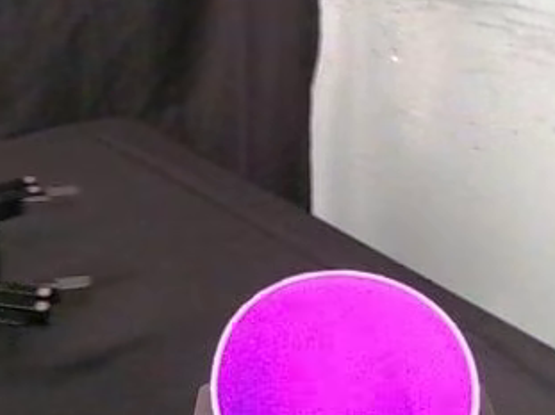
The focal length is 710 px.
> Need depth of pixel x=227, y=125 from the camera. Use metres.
0.975 m
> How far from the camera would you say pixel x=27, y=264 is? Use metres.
0.602 m
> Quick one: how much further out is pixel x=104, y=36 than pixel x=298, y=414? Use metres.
0.657 m
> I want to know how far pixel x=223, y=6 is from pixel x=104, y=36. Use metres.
0.159 m
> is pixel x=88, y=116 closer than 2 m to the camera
yep
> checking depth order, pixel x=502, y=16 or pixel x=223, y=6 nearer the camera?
pixel x=502, y=16
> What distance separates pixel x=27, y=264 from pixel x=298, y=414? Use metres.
0.465 m
